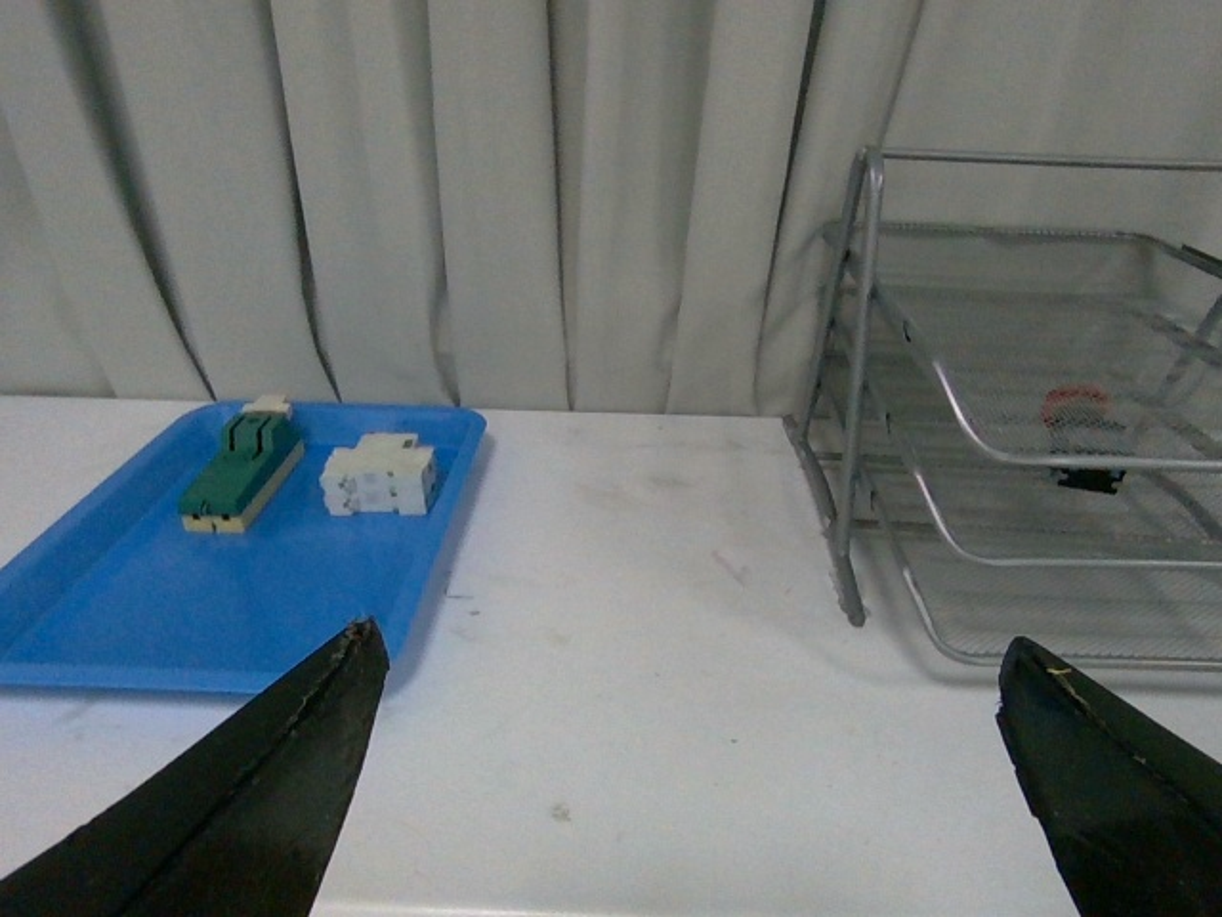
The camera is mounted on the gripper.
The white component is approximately 0.085 m in width.
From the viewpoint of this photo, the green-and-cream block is 0.585 m away.
